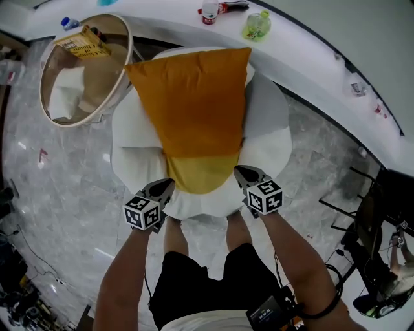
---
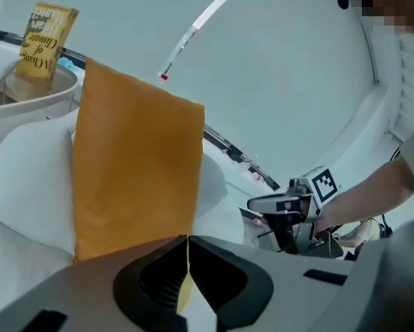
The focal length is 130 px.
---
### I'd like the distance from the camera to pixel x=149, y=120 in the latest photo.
It's roughly 26.7 centimeters from the lens.

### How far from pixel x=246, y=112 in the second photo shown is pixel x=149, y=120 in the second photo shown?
Around 82.7 centimeters.

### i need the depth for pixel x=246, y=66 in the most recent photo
The depth is 71.2 centimeters.

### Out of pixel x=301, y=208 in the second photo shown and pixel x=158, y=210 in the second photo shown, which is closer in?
Pixel x=301, y=208 in the second photo shown, it seems.

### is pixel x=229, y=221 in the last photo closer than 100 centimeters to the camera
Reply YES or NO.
YES

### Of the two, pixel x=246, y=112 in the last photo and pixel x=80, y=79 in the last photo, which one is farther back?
Pixel x=246, y=112 in the last photo, it's more distant.

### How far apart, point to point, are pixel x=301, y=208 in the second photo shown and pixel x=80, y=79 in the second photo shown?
It comes to 101.9 centimeters.

